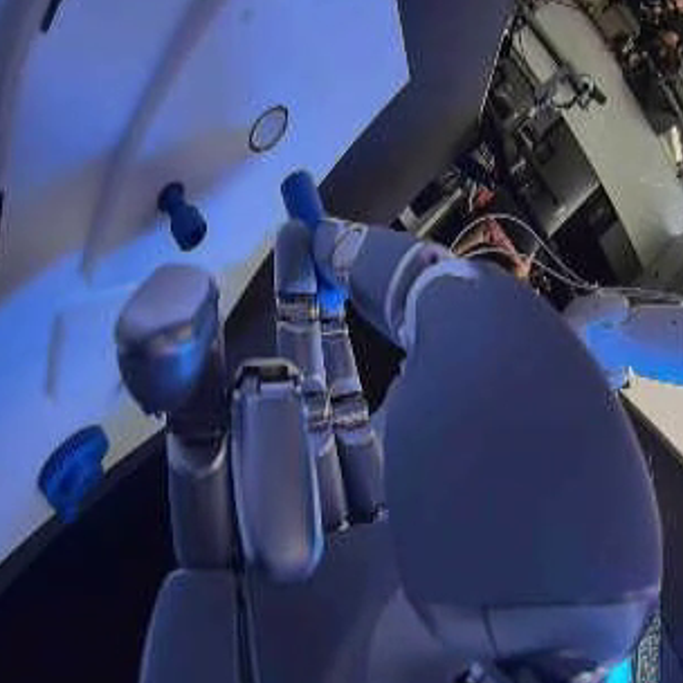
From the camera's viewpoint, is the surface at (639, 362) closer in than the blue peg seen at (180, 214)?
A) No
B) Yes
A
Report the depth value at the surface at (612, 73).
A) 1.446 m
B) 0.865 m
A
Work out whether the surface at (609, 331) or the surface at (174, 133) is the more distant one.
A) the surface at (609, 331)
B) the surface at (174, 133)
A
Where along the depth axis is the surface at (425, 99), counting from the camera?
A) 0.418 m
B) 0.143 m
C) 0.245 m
C
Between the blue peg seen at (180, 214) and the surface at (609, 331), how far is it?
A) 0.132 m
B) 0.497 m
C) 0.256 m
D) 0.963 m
B
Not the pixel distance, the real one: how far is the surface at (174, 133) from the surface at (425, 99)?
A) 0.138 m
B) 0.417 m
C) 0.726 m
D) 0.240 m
D
